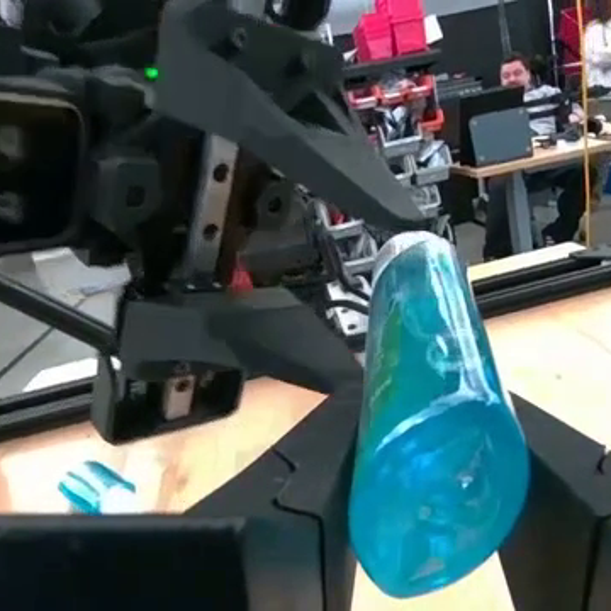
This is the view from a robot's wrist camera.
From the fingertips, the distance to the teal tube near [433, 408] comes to 38 mm.
